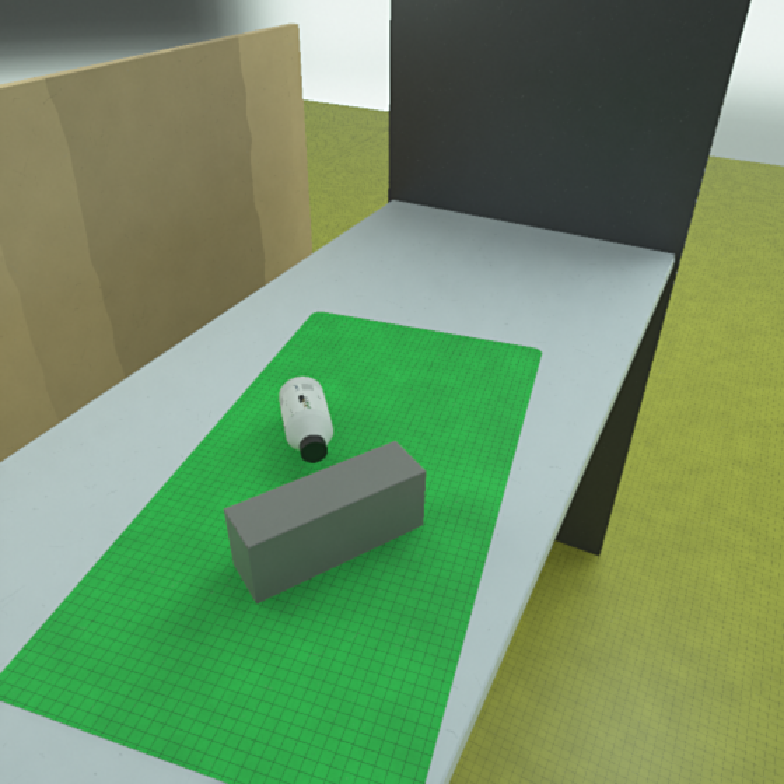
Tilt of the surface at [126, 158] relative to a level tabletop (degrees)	90 deg
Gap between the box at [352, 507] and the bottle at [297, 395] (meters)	0.072 m
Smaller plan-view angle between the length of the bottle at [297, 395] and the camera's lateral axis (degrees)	76 deg
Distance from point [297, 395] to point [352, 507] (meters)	0.209 m
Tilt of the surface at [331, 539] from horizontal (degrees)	90 deg
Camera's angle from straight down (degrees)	55 deg
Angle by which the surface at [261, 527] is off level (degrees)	0 deg
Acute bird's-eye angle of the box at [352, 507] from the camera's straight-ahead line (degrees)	57 deg
